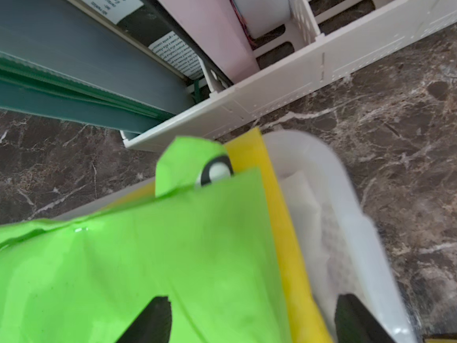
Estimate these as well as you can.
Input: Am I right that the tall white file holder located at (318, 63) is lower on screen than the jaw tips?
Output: No
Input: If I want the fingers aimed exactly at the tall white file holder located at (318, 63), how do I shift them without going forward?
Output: Right: 5.0 cm / up: 5.9 cm
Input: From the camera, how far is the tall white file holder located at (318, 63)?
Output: 20.1 cm
